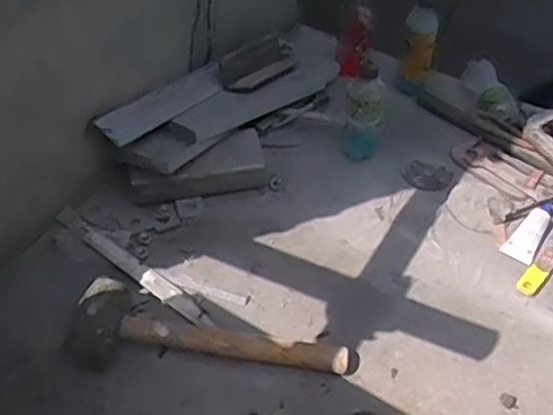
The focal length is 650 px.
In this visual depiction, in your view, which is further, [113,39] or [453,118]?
[453,118]

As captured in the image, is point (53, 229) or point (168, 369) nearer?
point (168, 369)

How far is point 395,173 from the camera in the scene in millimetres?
1054

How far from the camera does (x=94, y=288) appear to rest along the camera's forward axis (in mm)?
812

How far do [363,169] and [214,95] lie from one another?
0.268 m

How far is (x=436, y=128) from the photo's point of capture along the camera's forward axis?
1.127 m

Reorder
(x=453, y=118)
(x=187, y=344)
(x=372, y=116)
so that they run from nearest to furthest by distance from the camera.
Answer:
1. (x=187, y=344)
2. (x=372, y=116)
3. (x=453, y=118)

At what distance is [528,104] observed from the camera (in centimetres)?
117.2

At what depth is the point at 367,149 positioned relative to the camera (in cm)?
106.9

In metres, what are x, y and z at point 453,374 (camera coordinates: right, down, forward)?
(0.222, 0.209, 0.805)

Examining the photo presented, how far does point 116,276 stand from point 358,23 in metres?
0.633

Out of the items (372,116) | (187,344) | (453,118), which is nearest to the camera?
(187,344)

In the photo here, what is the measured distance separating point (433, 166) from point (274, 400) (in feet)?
1.584

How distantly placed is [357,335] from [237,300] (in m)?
0.165

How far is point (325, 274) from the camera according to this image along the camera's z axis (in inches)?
35.63

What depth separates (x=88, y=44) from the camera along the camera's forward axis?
870 mm

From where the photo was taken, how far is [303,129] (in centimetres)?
107.0

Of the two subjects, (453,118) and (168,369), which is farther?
(453,118)

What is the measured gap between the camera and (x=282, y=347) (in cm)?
79.0

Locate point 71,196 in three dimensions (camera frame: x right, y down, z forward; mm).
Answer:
(-293, -15, 950)

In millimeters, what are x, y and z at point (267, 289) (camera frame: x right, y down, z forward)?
(-12, 112, 888)

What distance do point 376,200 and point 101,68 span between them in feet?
1.463

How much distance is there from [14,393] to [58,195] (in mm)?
272
